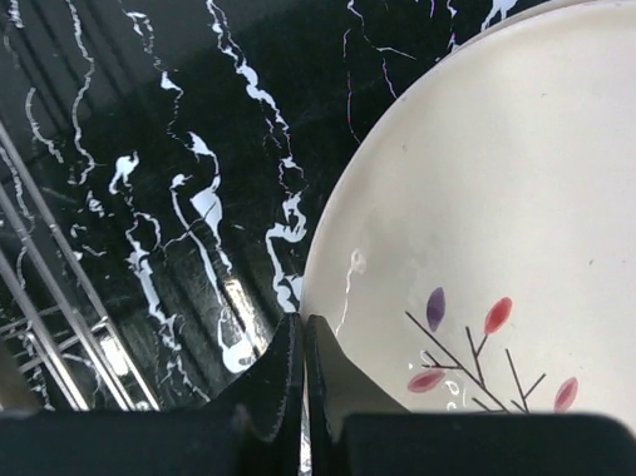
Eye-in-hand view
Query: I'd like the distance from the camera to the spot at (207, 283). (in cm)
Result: 25
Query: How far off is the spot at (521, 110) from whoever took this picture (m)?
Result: 0.20
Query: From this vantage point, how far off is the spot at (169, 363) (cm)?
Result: 25
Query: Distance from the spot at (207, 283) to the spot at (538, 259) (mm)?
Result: 154
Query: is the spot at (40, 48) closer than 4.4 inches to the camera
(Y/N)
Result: N
